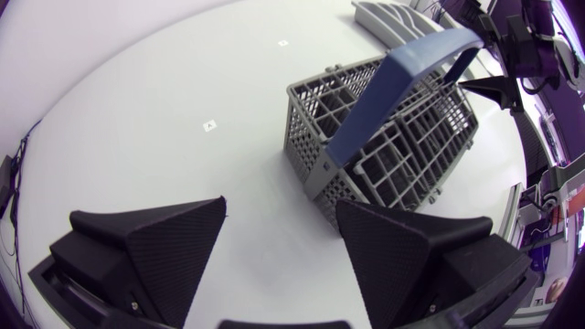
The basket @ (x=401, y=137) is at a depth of 168 mm.
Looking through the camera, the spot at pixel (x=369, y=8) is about 454 mm away.
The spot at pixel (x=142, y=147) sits 264 mm from the camera.
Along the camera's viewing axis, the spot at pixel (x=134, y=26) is 360 mm out.
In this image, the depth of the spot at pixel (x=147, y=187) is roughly 239 mm.
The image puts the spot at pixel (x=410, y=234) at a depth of 46 mm.
